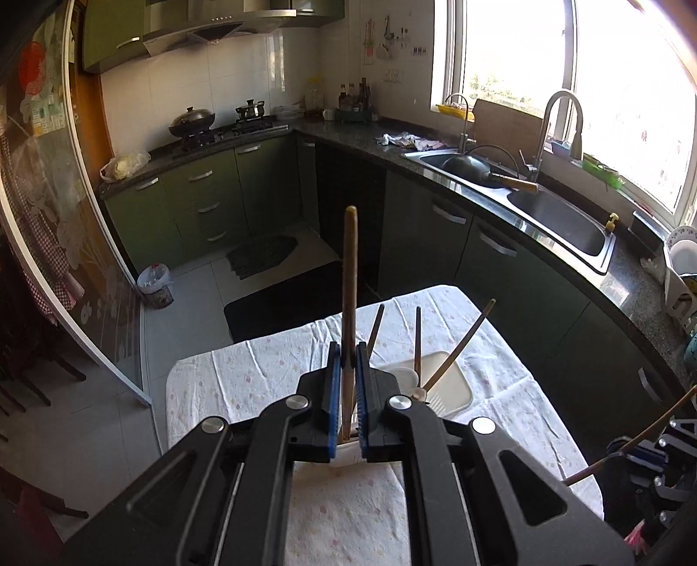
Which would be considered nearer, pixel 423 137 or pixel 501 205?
pixel 501 205

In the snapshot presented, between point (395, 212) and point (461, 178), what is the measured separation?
30.2cm

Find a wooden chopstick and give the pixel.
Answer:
(350, 278)

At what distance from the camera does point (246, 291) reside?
1537 mm

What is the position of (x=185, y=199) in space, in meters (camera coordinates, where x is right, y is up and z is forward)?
(-0.972, 0.518, 1.352)

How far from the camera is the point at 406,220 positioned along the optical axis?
962mm

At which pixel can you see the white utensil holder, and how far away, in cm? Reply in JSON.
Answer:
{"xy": [448, 387], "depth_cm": 21.7}

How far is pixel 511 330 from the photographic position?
0.696 metres

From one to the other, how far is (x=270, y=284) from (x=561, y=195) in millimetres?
1580

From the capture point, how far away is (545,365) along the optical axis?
60.1cm

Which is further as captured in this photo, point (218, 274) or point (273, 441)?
point (218, 274)

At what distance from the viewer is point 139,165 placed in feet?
3.684

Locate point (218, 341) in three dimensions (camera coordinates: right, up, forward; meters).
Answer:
(-0.665, -0.296, 1.270)

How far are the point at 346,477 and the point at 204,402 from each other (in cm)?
24.1

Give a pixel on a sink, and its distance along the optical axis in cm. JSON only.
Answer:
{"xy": [562, 213], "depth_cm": 73.2}

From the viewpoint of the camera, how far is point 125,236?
1.222 m

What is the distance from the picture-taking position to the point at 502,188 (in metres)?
0.744

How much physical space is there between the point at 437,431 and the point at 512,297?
740 mm

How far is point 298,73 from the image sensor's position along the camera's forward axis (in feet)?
5.382

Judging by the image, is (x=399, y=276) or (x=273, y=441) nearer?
(x=273, y=441)
